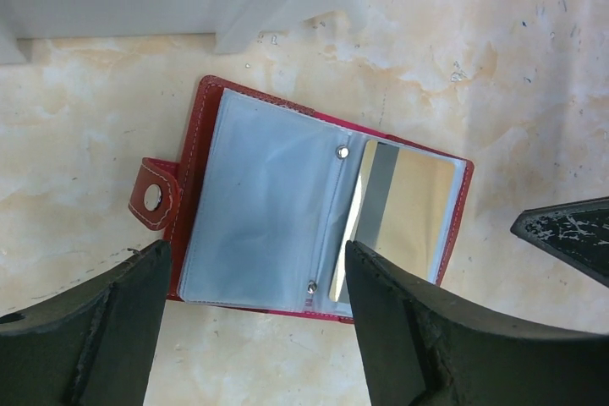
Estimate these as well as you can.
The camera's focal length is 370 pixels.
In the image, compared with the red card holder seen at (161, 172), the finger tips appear lower.
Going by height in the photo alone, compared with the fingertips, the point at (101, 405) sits lower.
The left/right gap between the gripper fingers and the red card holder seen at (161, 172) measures 1.3 inches to the left.
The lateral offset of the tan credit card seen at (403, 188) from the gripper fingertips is 3.1 inches to the right.
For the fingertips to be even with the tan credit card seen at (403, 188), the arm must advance 1.9 inches.
